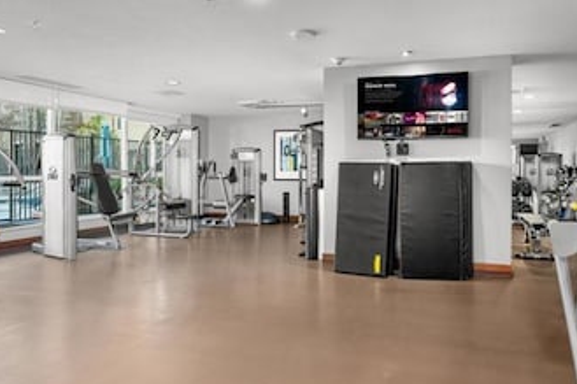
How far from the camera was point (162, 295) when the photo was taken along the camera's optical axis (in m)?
4.58

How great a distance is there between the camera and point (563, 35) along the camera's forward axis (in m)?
4.22

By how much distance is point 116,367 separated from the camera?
9.66 ft

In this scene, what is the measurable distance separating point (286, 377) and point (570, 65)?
17.2 ft

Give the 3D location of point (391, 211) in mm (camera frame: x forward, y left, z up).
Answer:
(5364, -1244, -213)

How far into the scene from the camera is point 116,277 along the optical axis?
5379 mm

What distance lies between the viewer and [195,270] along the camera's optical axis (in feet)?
18.6

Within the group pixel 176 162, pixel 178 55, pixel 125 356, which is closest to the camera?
pixel 125 356

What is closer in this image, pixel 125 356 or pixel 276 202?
pixel 125 356

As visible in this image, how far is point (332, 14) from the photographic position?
3766 mm

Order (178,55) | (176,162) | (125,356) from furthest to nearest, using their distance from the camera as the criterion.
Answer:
(176,162)
(178,55)
(125,356)

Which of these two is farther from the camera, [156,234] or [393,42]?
[156,234]

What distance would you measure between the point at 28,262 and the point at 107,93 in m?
3.34

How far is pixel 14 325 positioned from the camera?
3833 millimetres

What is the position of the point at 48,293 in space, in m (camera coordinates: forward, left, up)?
(4.77, 2.29, -0.96)

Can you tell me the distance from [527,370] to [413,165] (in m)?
2.85

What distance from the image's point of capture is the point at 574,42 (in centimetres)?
446

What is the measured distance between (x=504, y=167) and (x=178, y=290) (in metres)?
3.82

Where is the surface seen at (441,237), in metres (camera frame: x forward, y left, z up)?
(5.07, -1.73, -0.50)

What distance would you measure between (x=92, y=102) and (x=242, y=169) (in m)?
3.48

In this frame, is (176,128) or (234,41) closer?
(234,41)

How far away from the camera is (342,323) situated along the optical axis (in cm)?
365

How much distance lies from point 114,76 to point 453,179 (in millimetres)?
4854
